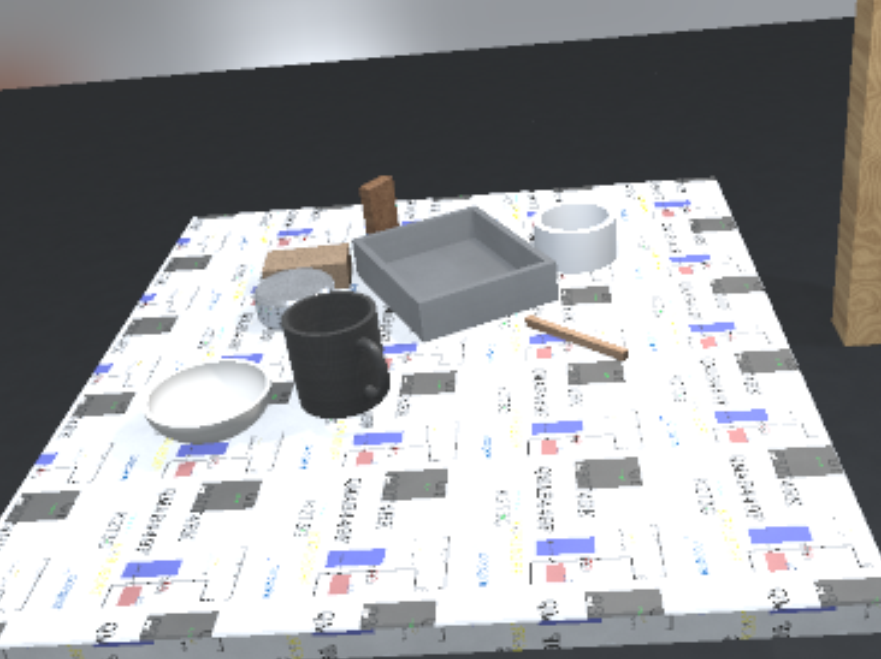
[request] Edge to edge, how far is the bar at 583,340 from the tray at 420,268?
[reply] 0.026m
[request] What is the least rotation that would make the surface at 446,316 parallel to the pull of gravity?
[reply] 0°
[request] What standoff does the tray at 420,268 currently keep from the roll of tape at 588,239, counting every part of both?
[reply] 0.023m
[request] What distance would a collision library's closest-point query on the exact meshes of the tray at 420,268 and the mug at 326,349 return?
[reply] 0.069m
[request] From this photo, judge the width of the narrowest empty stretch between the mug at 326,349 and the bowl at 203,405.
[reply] 0.019m
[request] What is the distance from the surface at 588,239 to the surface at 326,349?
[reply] 0.356m
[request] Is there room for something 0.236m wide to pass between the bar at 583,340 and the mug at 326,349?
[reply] Nope
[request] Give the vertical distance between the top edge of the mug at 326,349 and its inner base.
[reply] 0.082m
